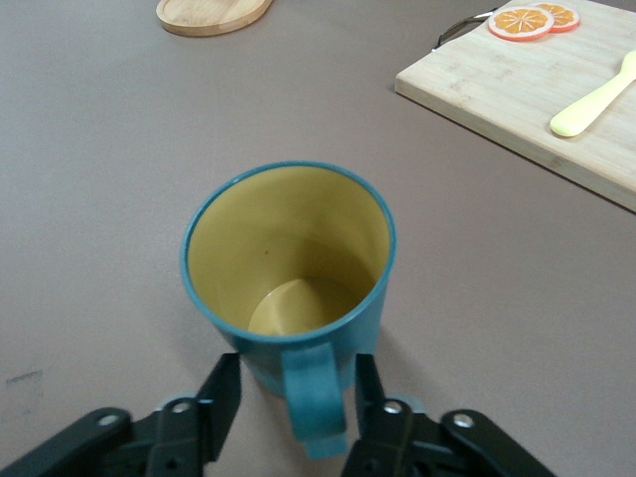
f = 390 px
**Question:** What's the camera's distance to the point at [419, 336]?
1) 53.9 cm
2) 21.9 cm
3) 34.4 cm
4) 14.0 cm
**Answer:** 2

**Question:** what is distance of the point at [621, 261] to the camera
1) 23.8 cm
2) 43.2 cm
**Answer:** 1

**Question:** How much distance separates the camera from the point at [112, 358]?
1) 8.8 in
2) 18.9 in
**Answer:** 1

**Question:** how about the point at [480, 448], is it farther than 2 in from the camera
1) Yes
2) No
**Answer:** 1

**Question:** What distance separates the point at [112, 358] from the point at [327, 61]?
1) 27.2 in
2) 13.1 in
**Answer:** 2

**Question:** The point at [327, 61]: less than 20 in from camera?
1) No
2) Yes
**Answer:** 2

